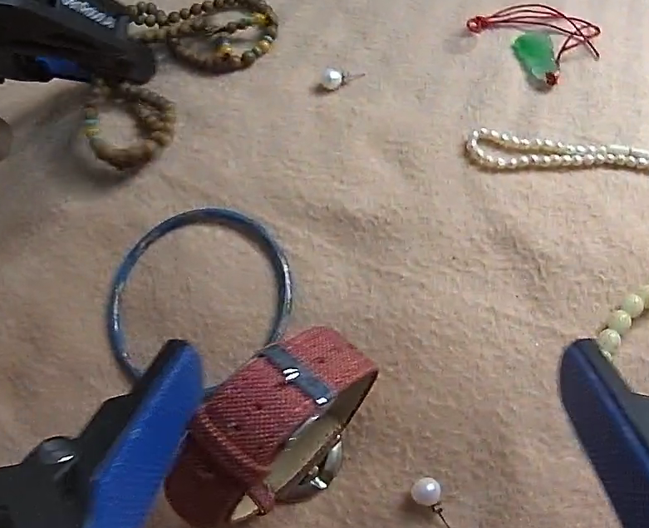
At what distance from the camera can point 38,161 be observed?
21.9 cm

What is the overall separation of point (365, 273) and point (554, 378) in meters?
0.070

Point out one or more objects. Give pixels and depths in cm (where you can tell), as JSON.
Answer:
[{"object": "pearl earring", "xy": [427, 493], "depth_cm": 13.3}, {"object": "red watch", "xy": [276, 426], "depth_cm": 10.9}, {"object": "pearl necklace", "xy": [625, 160]}, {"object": "blue bangle", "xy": [201, 285]}]

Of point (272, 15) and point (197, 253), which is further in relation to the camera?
point (272, 15)

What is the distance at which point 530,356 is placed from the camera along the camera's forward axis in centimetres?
14.6

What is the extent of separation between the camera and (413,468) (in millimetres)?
140

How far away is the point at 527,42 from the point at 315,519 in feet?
0.673

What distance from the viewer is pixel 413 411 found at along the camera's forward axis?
0.147m

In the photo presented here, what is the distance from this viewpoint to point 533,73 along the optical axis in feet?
0.627

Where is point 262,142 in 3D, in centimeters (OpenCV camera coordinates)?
(-2.5, -4.8, 19.9)

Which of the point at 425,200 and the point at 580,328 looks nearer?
the point at 580,328

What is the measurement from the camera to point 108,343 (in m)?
0.175

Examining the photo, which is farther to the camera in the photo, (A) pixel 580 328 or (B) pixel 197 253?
(B) pixel 197 253

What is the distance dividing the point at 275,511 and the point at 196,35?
21.5 centimetres

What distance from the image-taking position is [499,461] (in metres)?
0.136

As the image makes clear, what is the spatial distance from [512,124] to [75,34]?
0.164 meters

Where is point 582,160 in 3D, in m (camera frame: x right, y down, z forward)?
(0.095, -0.037, 0.168)

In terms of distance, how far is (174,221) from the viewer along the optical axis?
0.190 m
